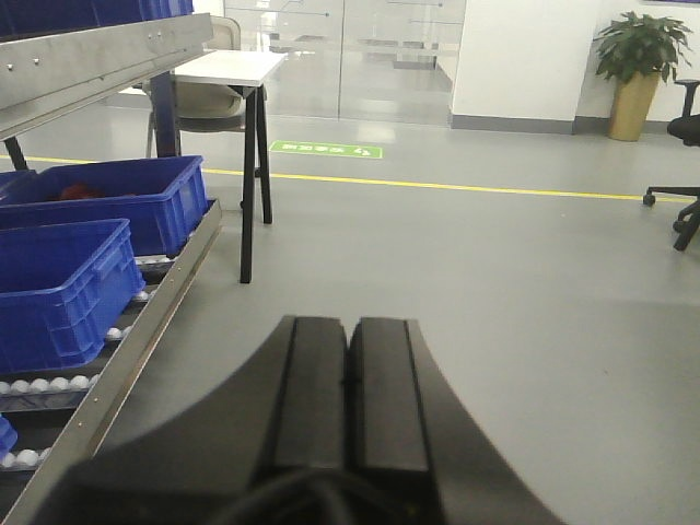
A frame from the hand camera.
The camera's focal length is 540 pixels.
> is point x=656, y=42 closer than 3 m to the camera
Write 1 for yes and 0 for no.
0
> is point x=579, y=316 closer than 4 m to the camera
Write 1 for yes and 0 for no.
1
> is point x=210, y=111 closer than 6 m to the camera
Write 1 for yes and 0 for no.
1
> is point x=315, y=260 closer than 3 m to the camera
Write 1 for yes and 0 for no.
1
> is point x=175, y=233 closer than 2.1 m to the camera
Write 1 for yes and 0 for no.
1
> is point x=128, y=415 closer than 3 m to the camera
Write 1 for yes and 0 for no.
1
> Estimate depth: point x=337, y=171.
In camera coordinates, point x=337, y=171 has a depth of 3.31 m.
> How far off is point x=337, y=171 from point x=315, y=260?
The distance of point x=315, y=260 from point x=337, y=171 is about 1.21 m.
